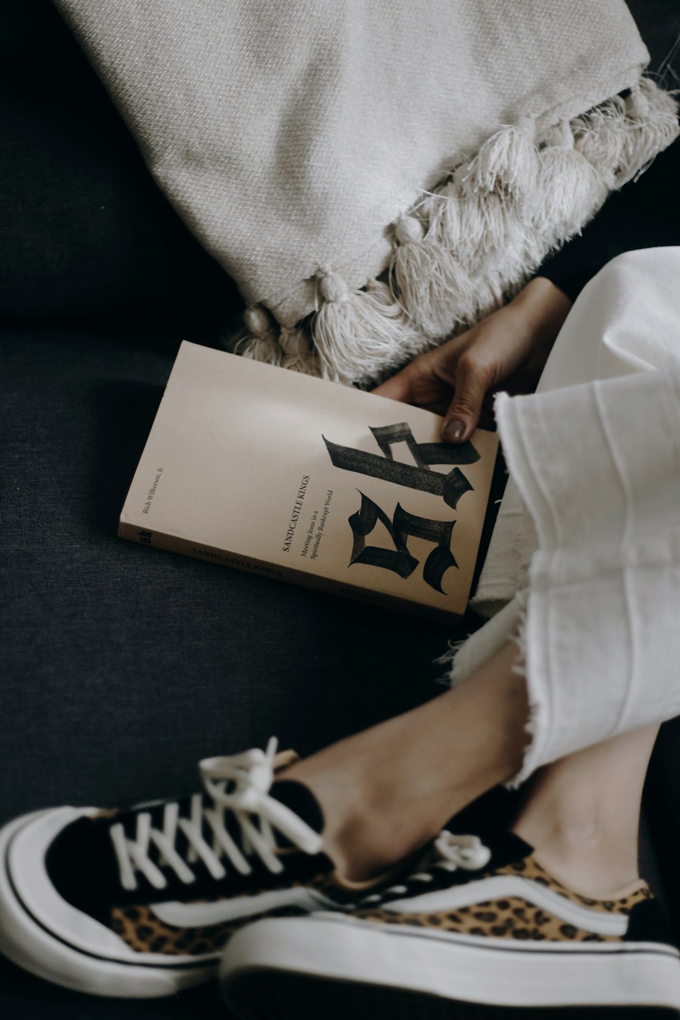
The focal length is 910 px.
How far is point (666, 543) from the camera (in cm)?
41.8
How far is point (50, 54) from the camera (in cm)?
57.1
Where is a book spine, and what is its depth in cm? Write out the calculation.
Pixel: (277, 572)
Edge pixels: (118, 530), (457, 618)
Size in pixels = √((457 − 118)² + (618 − 530)²) = 350 px
Actual size ≈ 20.2 cm
Distance from the camera = focal length × actual size / size in pixels = 910 × 20.2 / 350 = 52.5 cm
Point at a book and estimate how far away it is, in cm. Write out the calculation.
Pixel: (311, 485)
Edge pixels: (149, 438), (479, 534)
Size in pixels = √((479 − 149)² + (534 − 438)²) = 344 px
Actual size ≈ 20.4 cm
Distance from the camera = focal length × actual size / size in pixels = 910 × 20.4 / 344 = 54.0 cm
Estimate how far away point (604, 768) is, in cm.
47.3
